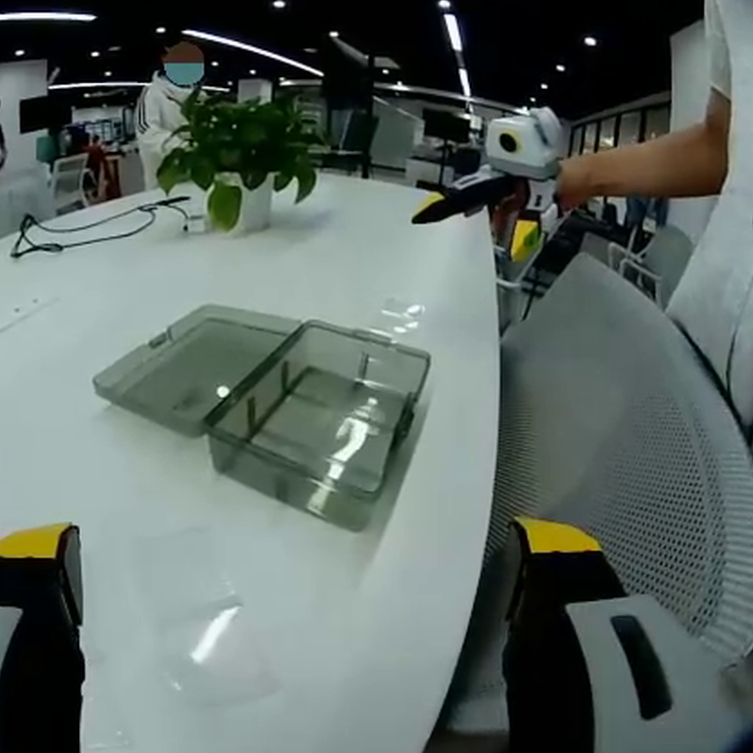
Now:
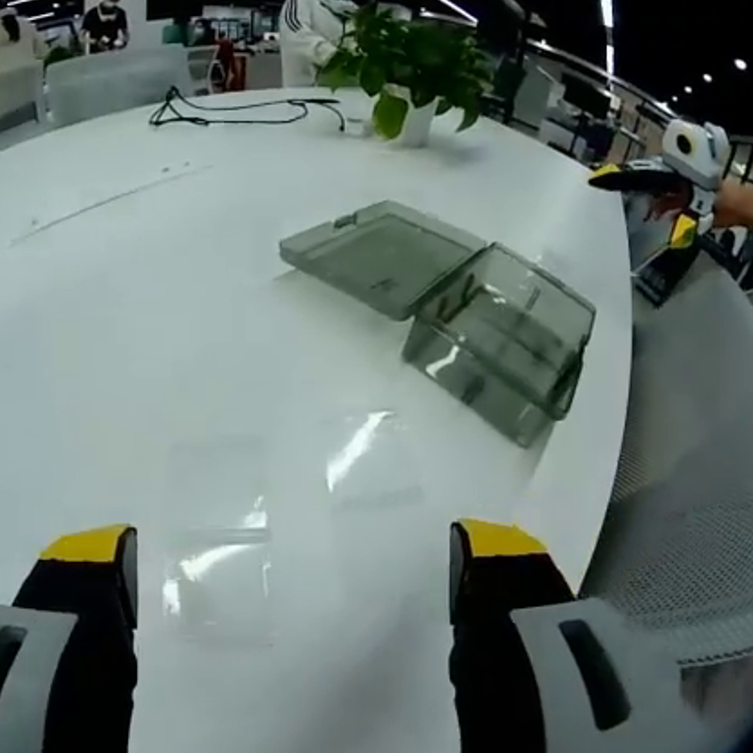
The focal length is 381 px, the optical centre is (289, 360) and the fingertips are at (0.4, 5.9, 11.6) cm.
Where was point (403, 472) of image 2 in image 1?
[217, 586]
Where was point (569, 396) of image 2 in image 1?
[403, 460]
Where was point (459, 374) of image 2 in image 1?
[267, 477]
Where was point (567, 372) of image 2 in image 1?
[398, 436]
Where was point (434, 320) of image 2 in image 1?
[236, 427]
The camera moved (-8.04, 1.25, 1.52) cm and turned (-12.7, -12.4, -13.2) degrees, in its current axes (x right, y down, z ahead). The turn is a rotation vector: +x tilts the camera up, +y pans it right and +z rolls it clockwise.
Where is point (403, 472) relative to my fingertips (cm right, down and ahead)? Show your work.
In image 1: (217, 586)
Lens distortion: too large to triangulate
Estimated depth ≈ 19.6 cm
Right of the camera ≈ 6.2 cm
Down from the camera ≈ 6.1 cm
Offset = (right, down, depth) - fingertips = (6.2, 6.1, 19.6) - (0.4, 5.9, 11.6) = (5.8, 0.2, 8.0) cm
Between the fingers? no
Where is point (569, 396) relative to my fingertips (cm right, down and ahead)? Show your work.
In image 1: (403, 460)
Lens distortion: too large to triangulate
Estimated depth ≈ 18.1 cm
Right of the camera ≈ 16.6 cm
Down from the camera ≈ 2.1 cm
Offset = (right, down, depth) - fingertips = (16.6, 2.1, 18.1) - (0.4, 5.9, 11.6) = (16.2, -3.8, 6.5) cm
Between the fingers? no
